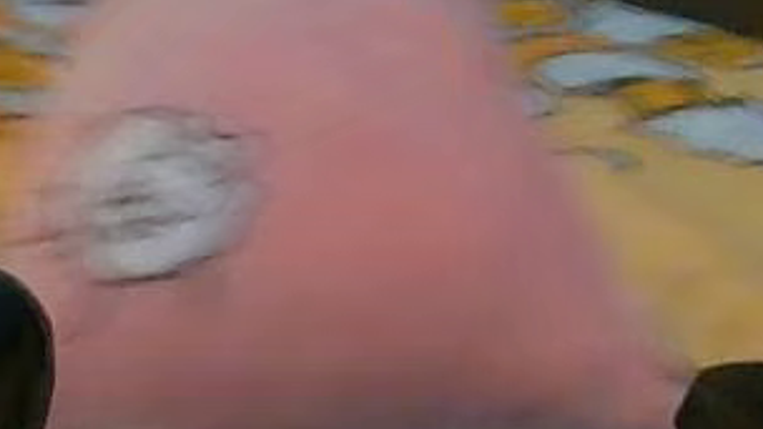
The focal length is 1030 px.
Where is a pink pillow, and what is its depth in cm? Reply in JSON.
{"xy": [299, 239], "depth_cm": 34.1}
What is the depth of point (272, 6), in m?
0.42
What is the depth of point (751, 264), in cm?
46.6
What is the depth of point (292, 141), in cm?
36.5
